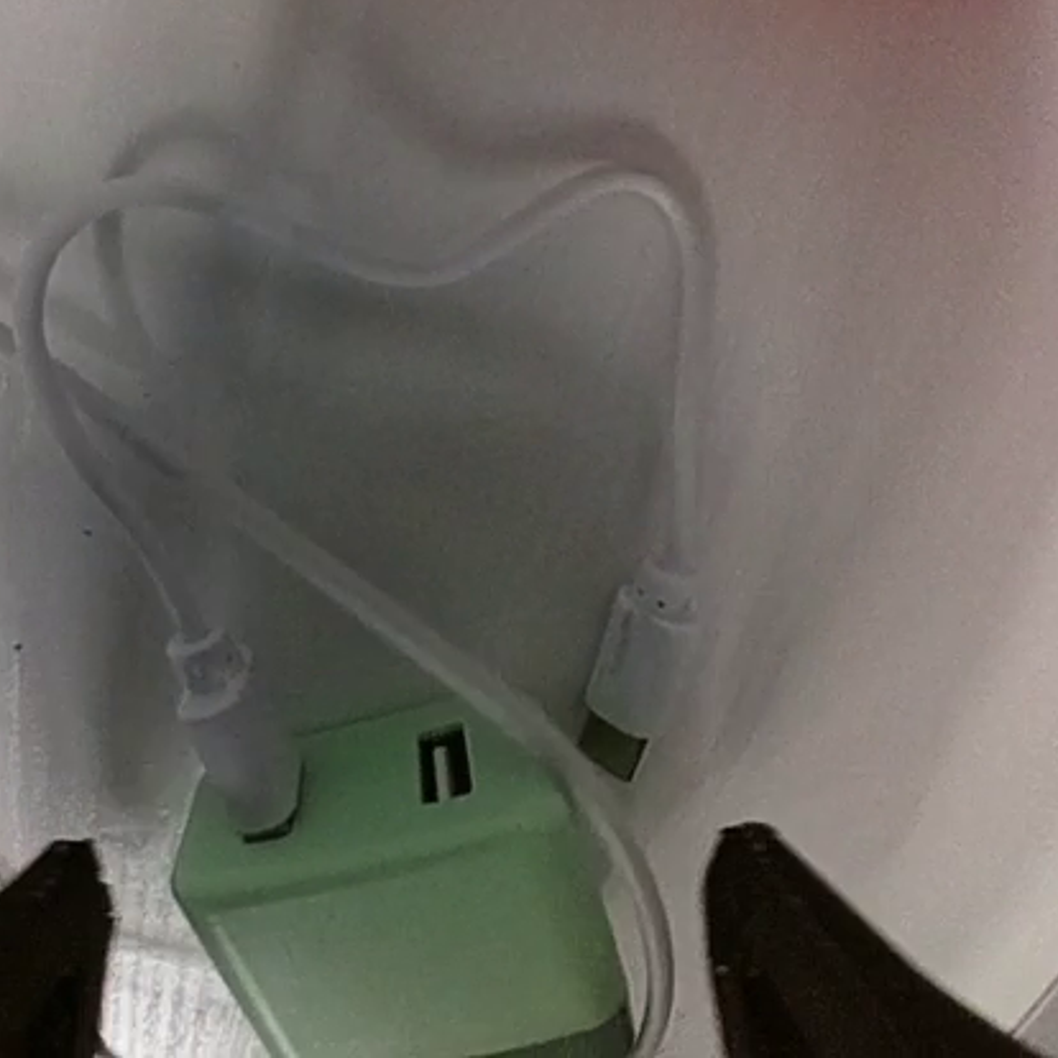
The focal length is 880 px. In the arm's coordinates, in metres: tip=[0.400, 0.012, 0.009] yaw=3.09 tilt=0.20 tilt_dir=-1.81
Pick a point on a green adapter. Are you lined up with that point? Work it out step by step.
Green adapter: at (420, 918)
Where the gripper would land: (405, 894)
Error right in the picture ≈ 0.001 m
Error up in the picture ≈ 0.013 m (measured parallel to the ground, though from here the point appears below the landing spot)
Picture right, in the arm's axes = (cos(yaw), sin(yaw)) = (cos(3.09), sin(3.09)) = (-0.999, 0.052)
Picture up, in the arm's axes = (-sin(yaw), cos(yaw)) = (-0.052, -0.999)
Move = error right * picture right + error up * picture up = 0.001 * (-0.999, 0.052) + 0.013 * (-0.052, -0.999) = (-0.002, -0.013) m
Goal = tip + move = (0.400, 0.012) + (-0.002, -0.013) = (0.398, -0.001) m
Distance to move = sqrt((-0.002)^2 + (-0.013)^2) = 0.013 m
Lined up (within 0.02 m)? 0.013 < 0.02, so yes
